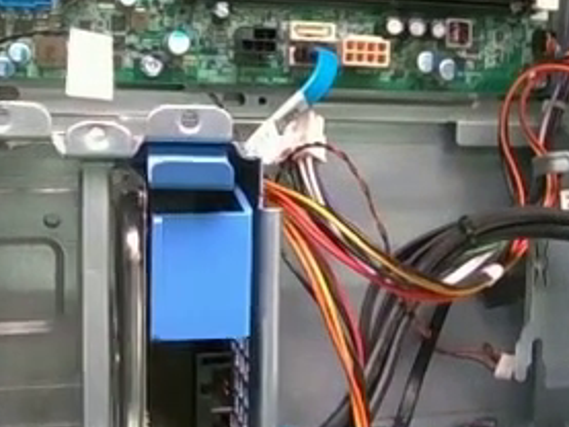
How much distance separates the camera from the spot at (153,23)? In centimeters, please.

30.4

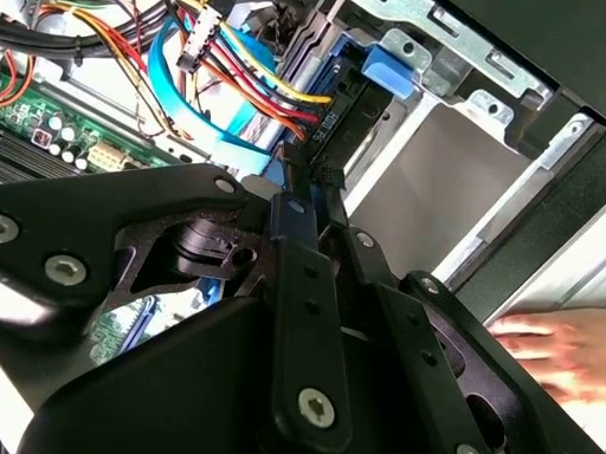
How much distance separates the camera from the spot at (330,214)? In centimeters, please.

13.3

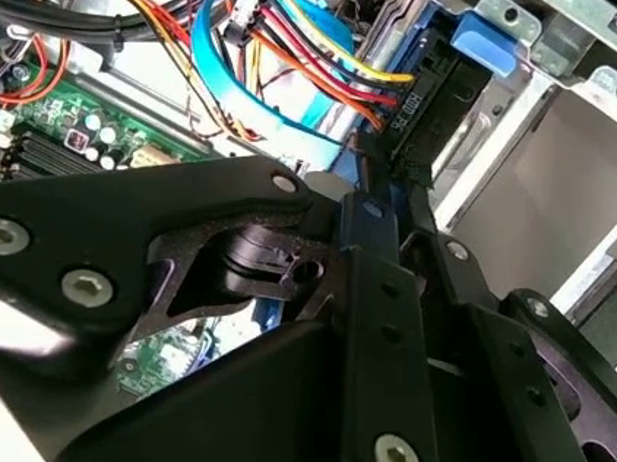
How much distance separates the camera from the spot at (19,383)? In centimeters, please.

7.0

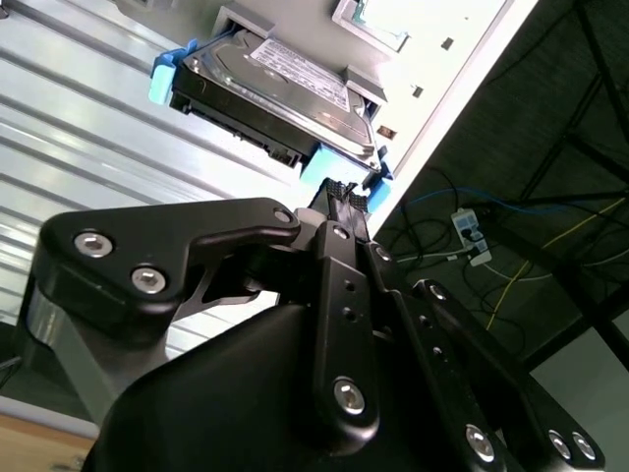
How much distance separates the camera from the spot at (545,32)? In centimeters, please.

97.1

